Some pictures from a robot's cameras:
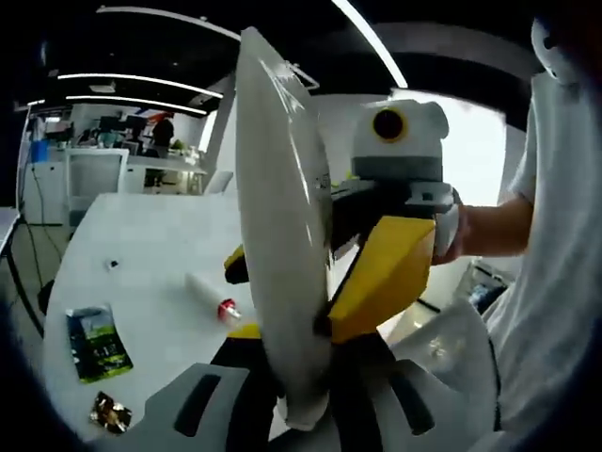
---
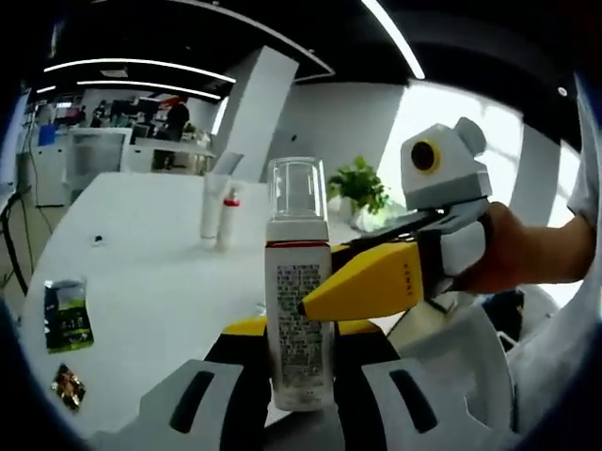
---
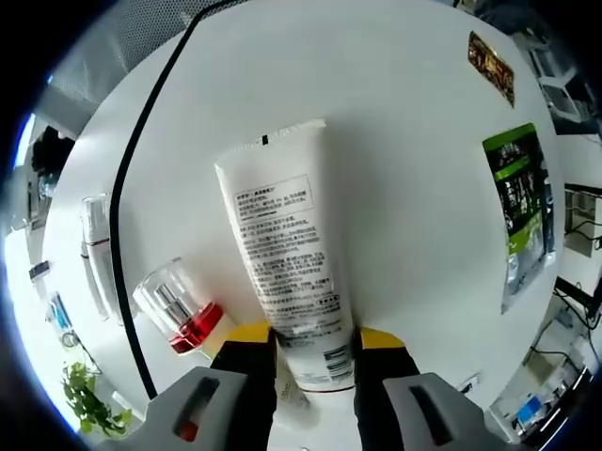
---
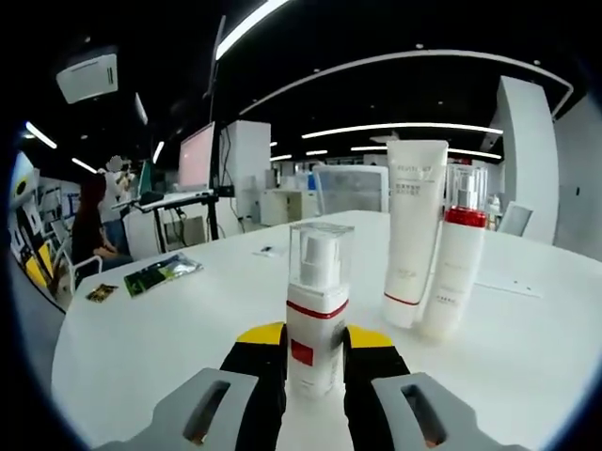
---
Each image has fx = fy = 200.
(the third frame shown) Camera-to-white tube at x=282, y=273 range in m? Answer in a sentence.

The white tube at x=282, y=273 appears at a camera distance of 0.09 m.

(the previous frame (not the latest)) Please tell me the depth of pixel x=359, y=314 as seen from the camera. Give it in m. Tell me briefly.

The scene depth at pixel x=359, y=314 is 0.11 m.

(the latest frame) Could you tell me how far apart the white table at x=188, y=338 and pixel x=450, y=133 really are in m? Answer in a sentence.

The vector from the white table at x=188, y=338 to pixel x=450, y=133 has a length of 5.92 m.

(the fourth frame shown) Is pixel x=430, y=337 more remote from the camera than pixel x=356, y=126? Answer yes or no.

no

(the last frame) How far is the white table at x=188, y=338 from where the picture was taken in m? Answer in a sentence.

Along the camera's viewing axis, the white table at x=188, y=338 is 0.16 m out.

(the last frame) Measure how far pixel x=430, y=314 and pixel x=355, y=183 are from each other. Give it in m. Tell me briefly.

Going straight from pixel x=430, y=314 to pixel x=355, y=183 covers 0.98 m.

